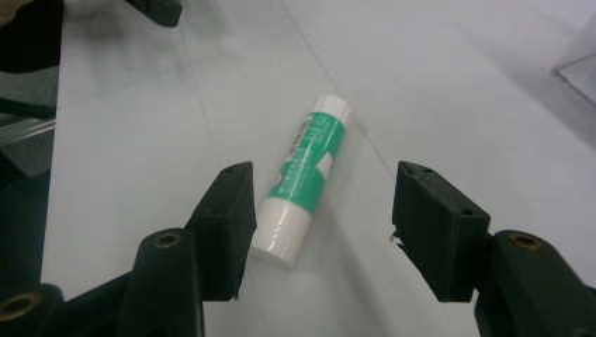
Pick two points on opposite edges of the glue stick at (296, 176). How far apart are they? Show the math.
True span ≈ 2.3 cm
Edges: (280, 170), (322, 186)
Span in the image = √((322 − 280)² + (186 − 170)²) = 45 px
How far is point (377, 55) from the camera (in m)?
0.224
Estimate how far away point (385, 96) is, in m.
0.204
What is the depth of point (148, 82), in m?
0.237
